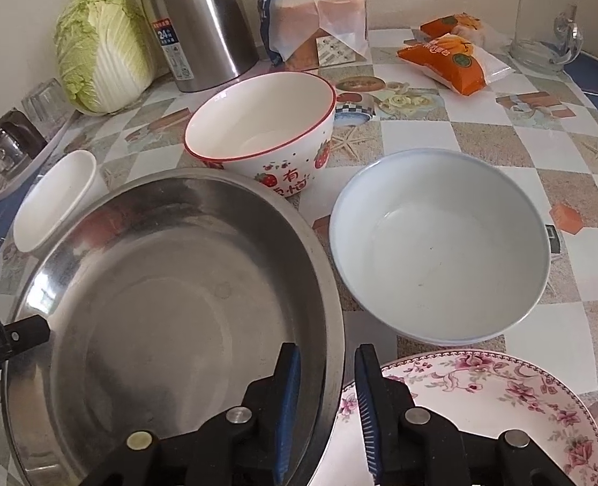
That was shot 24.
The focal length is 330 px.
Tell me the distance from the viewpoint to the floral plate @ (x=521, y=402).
12.6 centimeters

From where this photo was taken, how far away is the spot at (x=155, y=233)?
21.6 centimeters

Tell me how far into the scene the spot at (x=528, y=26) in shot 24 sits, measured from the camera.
28.5 centimeters

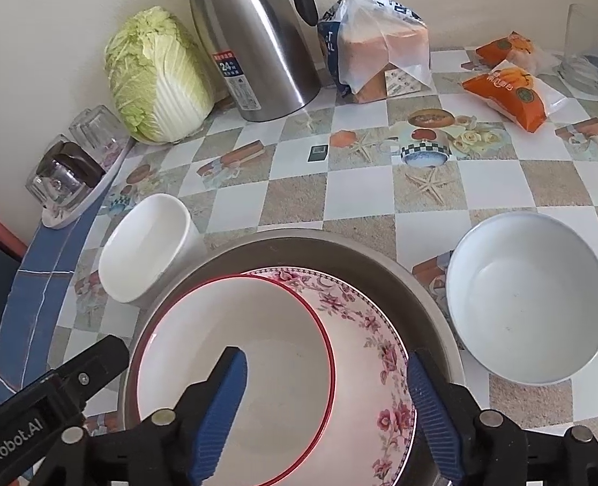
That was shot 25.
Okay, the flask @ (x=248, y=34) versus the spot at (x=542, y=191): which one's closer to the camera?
the spot at (x=542, y=191)

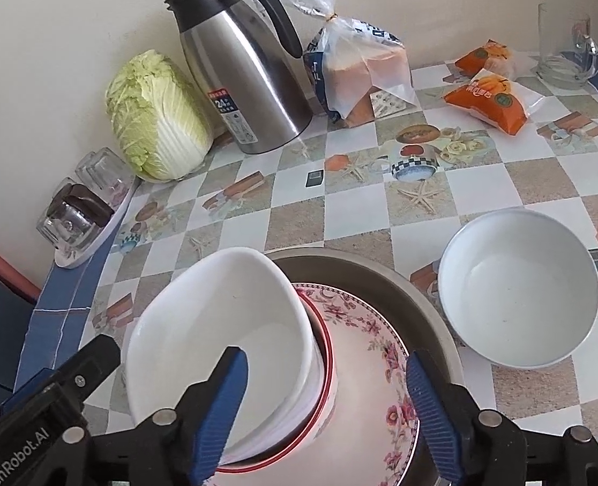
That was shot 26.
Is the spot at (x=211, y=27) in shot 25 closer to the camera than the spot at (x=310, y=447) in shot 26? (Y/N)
N

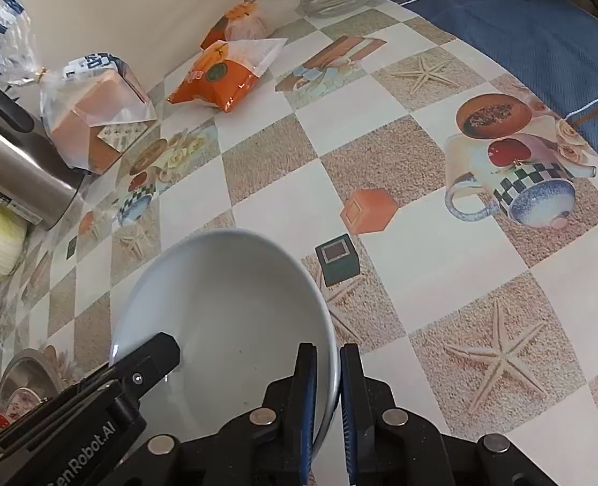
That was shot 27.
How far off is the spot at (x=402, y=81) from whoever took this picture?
20.9 centimeters

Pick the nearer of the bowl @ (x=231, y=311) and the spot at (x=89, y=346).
the bowl @ (x=231, y=311)

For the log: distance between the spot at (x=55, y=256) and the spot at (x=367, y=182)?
37.3 centimeters

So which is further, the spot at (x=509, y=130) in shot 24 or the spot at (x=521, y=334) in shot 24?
the spot at (x=509, y=130) in shot 24

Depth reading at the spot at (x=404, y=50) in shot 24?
31.4 centimeters

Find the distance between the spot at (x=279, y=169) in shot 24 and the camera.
20.7 centimeters

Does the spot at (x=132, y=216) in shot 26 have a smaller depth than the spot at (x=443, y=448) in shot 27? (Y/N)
N

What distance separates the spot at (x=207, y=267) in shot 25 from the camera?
24.1 centimeters

